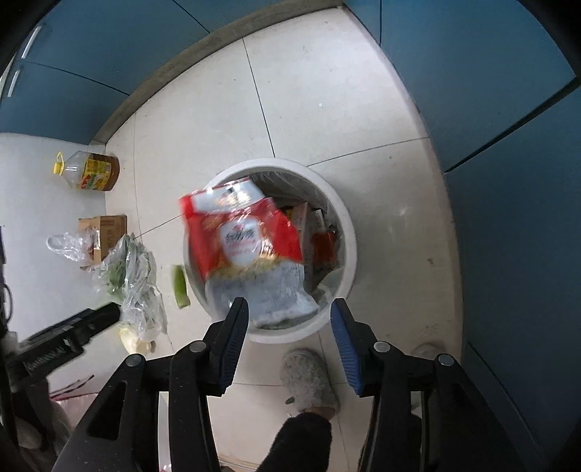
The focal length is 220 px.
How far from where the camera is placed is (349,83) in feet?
1.513

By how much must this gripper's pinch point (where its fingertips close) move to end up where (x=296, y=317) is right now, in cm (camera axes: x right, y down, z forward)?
(0.8, 5.4, 14.7)

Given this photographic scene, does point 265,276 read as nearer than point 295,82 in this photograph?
Yes

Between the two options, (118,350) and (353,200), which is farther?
(118,350)

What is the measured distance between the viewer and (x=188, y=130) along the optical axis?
0.623 meters

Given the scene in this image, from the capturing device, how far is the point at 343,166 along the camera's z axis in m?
0.489

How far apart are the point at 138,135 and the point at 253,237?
87.7cm

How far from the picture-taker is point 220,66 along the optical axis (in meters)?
0.574

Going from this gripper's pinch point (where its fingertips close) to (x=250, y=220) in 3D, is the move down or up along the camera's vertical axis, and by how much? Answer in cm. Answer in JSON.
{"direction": "up", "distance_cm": 6.9}

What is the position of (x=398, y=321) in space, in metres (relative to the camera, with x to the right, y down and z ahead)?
(0.263, 0.181, 0.470)

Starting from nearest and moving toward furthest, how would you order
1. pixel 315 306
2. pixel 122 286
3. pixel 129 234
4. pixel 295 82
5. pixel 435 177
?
pixel 315 306, pixel 435 177, pixel 295 82, pixel 122 286, pixel 129 234

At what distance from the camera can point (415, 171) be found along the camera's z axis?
43.6cm

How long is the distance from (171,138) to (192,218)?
23.19 inches

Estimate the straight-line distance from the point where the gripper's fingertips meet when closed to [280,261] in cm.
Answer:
15.7

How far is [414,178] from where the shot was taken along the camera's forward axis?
43.8cm

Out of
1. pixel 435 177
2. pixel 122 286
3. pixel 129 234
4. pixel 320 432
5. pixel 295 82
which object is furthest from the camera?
pixel 129 234

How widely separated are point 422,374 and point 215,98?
800 millimetres

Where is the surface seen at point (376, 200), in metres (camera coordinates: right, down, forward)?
(0.197, -0.104, 0.471)

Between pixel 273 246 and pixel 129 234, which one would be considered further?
pixel 129 234

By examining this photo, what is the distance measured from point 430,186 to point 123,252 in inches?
39.21

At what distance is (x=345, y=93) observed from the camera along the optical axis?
1.537 feet

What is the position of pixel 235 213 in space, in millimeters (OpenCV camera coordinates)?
(-68, -42, 280)

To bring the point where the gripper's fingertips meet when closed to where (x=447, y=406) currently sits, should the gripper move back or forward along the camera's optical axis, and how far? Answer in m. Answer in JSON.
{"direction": "back", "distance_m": 0.086}

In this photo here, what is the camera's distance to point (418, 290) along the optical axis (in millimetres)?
452

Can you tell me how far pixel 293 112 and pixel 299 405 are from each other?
75.8cm

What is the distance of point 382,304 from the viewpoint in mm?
481

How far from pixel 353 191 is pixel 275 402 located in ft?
2.183
